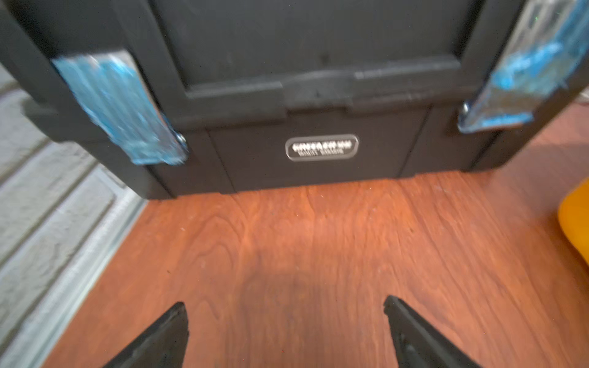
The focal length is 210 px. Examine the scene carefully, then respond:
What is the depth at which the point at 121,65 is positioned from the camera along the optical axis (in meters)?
0.115

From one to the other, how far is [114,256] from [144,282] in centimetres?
4.8

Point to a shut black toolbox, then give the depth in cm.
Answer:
(318,95), 13.3 cm

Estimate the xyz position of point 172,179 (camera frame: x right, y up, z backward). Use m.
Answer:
(-0.114, 0.006, -0.198)

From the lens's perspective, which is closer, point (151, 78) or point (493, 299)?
point (151, 78)

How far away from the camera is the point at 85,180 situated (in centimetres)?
24.7

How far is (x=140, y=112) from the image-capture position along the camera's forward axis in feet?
0.433

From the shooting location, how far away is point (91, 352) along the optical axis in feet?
0.502

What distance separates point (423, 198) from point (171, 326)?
0.219 meters

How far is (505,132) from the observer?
0.532 feet

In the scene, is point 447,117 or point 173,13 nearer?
point 173,13

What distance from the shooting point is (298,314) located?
15.5cm

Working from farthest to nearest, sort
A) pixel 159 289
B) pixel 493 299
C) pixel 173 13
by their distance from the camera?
pixel 159 289
pixel 493 299
pixel 173 13

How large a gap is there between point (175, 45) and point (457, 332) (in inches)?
9.66

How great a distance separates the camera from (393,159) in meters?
0.188

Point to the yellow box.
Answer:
(577, 223)

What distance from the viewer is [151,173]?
188 millimetres

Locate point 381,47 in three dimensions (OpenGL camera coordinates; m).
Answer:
(0.053, 0.075, -0.120)

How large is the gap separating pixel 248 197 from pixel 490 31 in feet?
0.690
